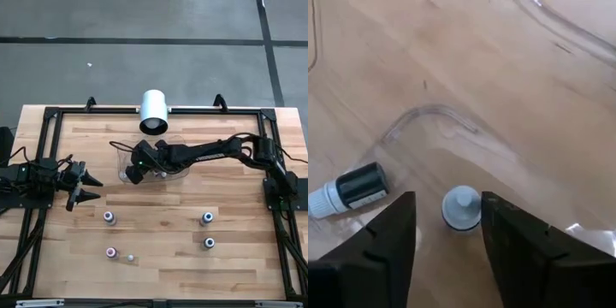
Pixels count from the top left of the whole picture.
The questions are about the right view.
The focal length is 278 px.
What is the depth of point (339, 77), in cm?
19.3
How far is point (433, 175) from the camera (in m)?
0.164
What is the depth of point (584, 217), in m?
0.149
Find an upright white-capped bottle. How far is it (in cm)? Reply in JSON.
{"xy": [462, 208], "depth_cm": 11.4}
